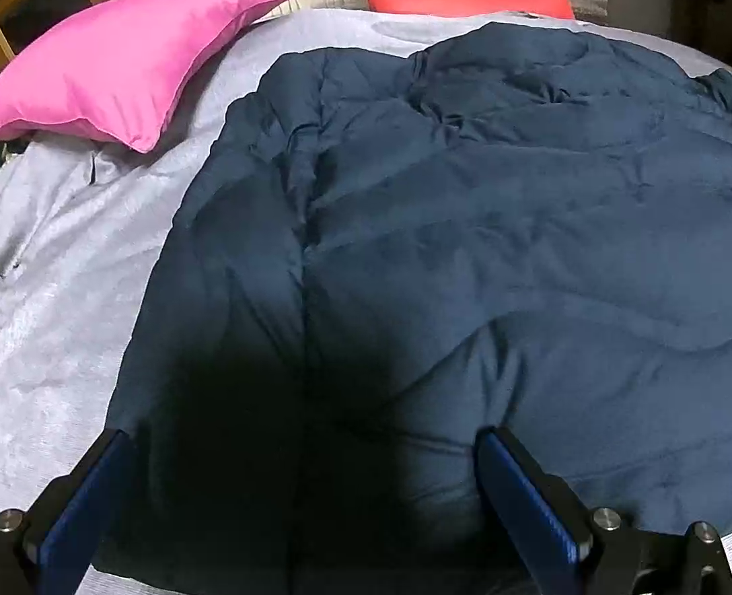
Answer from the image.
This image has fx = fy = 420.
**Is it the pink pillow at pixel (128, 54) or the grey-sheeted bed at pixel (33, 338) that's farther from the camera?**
pink pillow

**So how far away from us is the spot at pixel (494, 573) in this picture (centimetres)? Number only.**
8.9

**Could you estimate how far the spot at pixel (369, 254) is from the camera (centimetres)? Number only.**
14.5

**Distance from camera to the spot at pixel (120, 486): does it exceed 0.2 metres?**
No

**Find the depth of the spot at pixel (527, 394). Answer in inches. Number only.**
4.2

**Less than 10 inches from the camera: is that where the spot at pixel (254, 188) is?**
Yes

